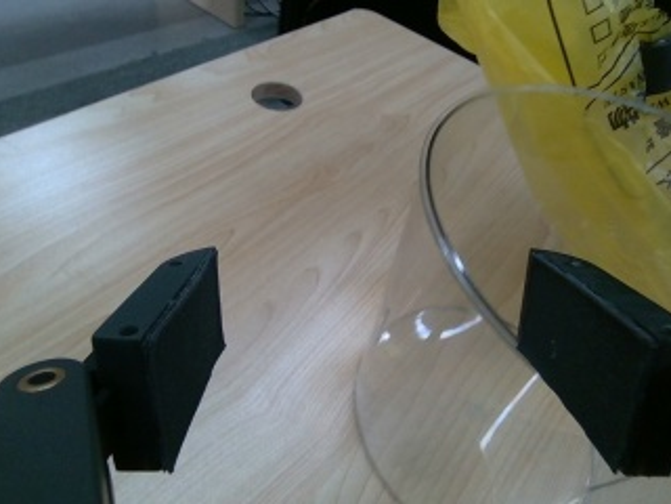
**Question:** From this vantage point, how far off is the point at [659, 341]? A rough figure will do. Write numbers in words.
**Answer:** seven centimetres

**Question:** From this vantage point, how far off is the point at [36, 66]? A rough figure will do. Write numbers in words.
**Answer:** one hundred forty-eight centimetres

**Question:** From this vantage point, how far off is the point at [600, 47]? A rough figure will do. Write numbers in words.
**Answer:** twenty-one centimetres

